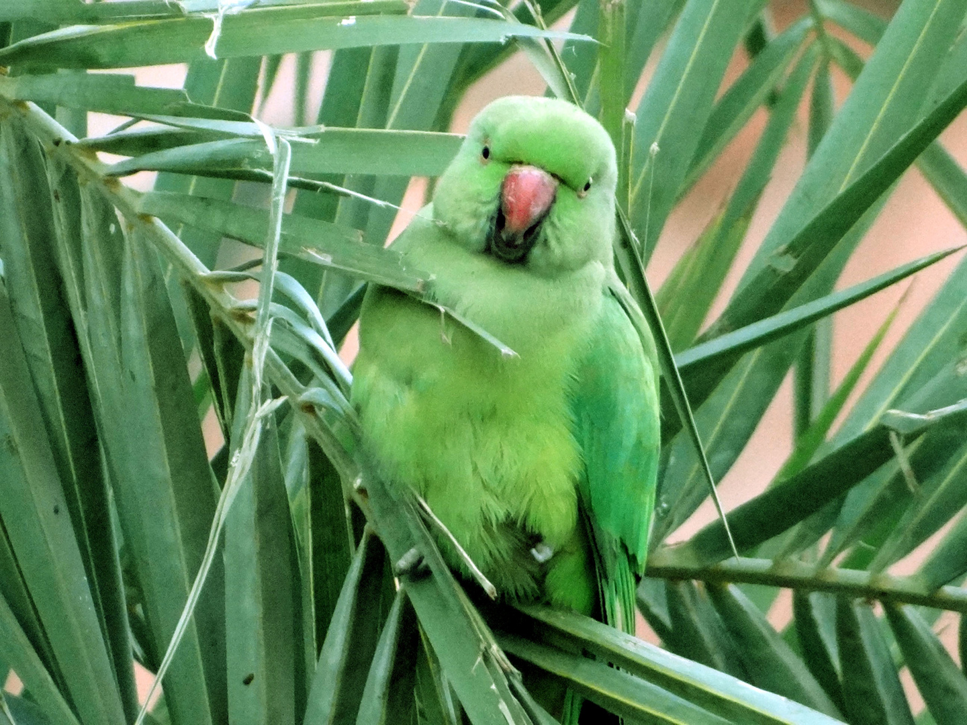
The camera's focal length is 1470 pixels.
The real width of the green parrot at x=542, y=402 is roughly 106mm.
